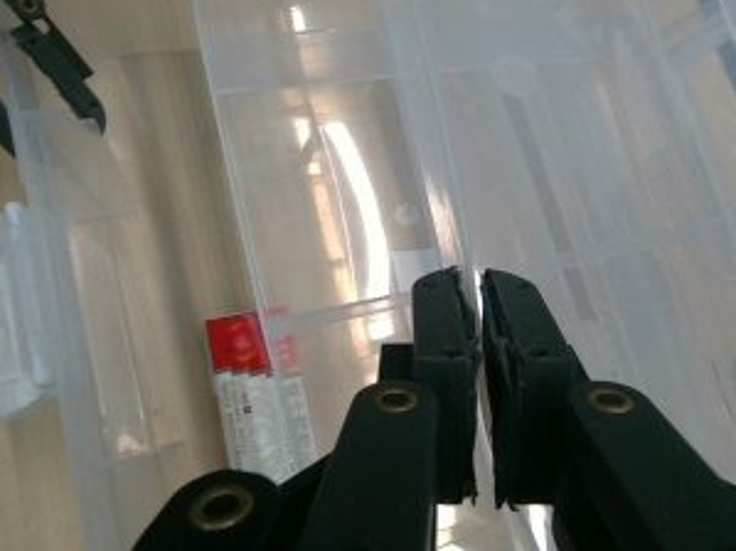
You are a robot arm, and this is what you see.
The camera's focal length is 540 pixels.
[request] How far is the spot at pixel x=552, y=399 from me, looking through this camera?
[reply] Roughly 7.4 centimetres.
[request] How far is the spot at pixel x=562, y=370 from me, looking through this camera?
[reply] Roughly 7.3 centimetres.
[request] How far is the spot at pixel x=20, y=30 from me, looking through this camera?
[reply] Roughly 20.1 centimetres.
